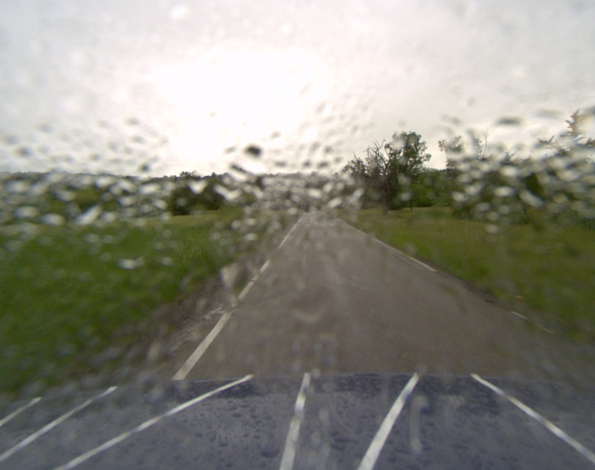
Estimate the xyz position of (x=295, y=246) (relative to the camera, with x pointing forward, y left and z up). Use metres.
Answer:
(13.79, 0.08, -0.46)

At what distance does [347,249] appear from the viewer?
14272mm

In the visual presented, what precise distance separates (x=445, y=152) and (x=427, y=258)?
909 inches

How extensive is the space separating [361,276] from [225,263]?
12.8 ft

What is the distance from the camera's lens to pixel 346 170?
3712 centimetres

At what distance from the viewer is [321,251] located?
13.7 m

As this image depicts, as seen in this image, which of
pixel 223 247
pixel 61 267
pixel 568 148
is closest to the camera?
pixel 61 267

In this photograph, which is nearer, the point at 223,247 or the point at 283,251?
the point at 223,247

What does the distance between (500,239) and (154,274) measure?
43.6ft

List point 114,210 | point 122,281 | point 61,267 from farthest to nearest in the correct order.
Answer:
point 114,210, point 61,267, point 122,281

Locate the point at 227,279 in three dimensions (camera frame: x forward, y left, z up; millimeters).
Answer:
(8145, 1699, -1067)

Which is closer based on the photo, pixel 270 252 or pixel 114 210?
pixel 270 252

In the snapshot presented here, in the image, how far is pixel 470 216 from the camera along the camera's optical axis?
1037 inches

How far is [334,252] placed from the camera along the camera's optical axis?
43.9ft

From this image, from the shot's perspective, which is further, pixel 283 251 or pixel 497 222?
pixel 497 222

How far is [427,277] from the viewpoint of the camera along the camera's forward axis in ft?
27.2

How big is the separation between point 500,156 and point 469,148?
8.29ft

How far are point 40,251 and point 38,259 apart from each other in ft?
11.3

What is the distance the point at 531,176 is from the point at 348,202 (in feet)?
133

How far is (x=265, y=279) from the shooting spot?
26.2ft

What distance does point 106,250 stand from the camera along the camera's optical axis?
35.3 feet

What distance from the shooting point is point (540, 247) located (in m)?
11.3

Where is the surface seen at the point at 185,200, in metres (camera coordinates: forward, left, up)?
(72.31, 24.52, 7.80)
